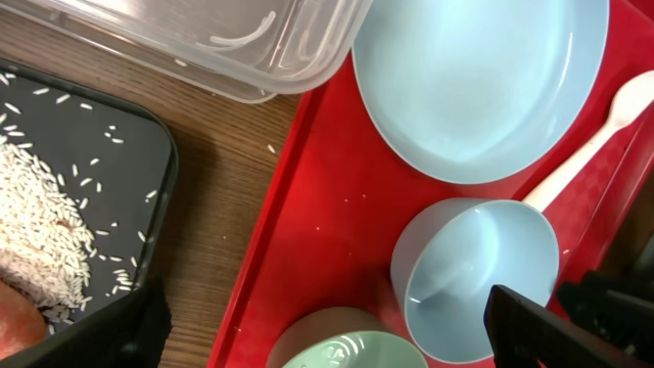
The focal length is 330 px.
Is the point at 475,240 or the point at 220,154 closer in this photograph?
the point at 220,154

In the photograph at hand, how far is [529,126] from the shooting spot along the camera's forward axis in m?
0.243

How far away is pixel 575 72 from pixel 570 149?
0.212ft

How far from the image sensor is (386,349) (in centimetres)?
22.5

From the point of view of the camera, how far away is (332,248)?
236 mm

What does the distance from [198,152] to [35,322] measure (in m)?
0.126

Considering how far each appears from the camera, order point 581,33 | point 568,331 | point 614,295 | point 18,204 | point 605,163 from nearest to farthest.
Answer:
point 568,331, point 18,204, point 614,295, point 581,33, point 605,163

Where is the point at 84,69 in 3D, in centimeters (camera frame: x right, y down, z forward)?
(-12.8, -6.1, 17.2)

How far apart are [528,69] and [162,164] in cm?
25.5

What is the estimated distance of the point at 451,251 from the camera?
0.260 meters

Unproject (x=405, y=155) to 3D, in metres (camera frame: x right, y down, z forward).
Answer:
(0.050, -0.019, 0.213)

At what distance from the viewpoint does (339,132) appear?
0.217m

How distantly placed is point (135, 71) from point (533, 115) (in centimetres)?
26.5

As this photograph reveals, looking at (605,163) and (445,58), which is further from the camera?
(605,163)

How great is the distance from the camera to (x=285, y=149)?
211mm

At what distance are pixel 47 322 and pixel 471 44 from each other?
31.6cm

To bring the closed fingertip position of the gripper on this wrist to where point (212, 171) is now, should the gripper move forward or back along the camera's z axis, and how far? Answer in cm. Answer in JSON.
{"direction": "forward", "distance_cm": 10.8}

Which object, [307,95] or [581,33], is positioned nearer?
[307,95]

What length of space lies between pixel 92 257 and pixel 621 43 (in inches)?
16.00

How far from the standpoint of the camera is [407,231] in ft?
0.790

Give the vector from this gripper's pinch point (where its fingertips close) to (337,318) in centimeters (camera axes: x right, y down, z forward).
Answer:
(0.8, 5.7, 13.0)

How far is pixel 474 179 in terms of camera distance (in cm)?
23.1

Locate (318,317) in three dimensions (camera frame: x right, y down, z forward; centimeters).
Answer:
(-0.7, 9.3, 23.2)

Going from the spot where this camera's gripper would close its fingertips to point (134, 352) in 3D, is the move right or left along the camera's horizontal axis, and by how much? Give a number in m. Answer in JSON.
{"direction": "left", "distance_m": 0.047}

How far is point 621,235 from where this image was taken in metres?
0.316

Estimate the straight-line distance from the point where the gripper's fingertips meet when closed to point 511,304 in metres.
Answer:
0.049

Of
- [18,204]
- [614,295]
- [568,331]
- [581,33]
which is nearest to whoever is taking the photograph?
[568,331]
